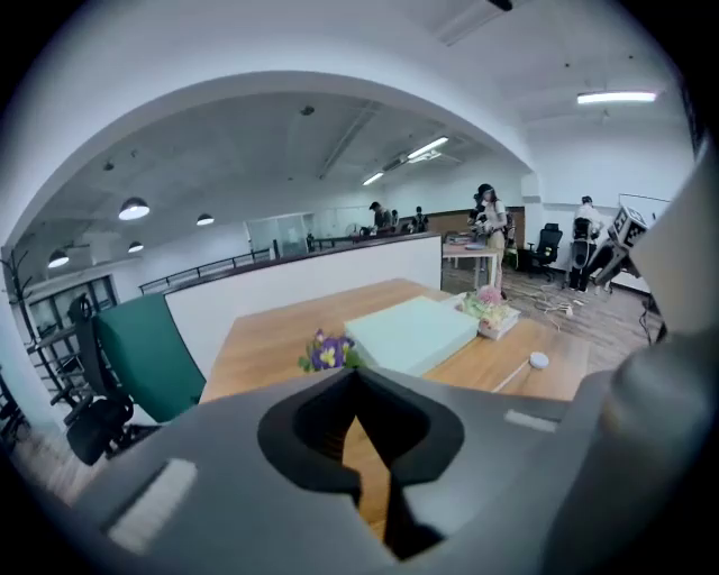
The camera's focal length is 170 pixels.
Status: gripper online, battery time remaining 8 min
What's the z-distance of the spot at pixel <490, 154> from the camera? Answer in a sentence.
The camera is 2.83 m from the spot at pixel <490, 154>.

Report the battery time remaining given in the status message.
8 min

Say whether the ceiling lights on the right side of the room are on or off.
switched on

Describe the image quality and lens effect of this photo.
It is a wide fisheye view with curved distortion, dark corners and slightly soft detail.

is the camera less than 9.3 m away from the spot at pixel <376, 193>
True or false?
True

Which one is farther, camera-wise: the spot seen at <411, 334> or the spot at pixel <198, 321>? Tell me briefly.
The spot at pixel <198, 321>, I'd say.

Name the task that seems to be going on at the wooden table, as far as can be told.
handling items on a tabletop

